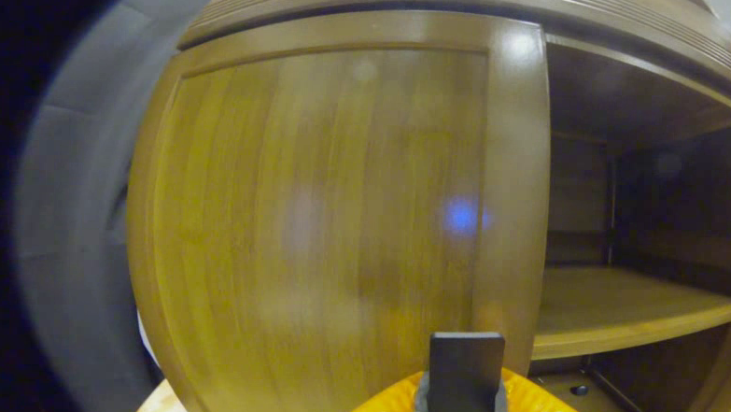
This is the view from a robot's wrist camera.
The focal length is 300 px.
Input: Give me the range from the camera to the surface at x=532, y=91. Say it as you would aloud.
Output: Thirteen centimetres
Input: Distance of the surface at x=465, y=13 from camera < 8.5 centimetres? Return a boolean.
Output: False
Input: What depth would a depth sensor at the camera report for the surface at x=335, y=49? Say it as you would aloud.
Output: Fifteen centimetres
Input: Compare the depth of the surface at x=603, y=214 and the surface at x=347, y=297; which is closer to the camera?
Output: The surface at x=347, y=297
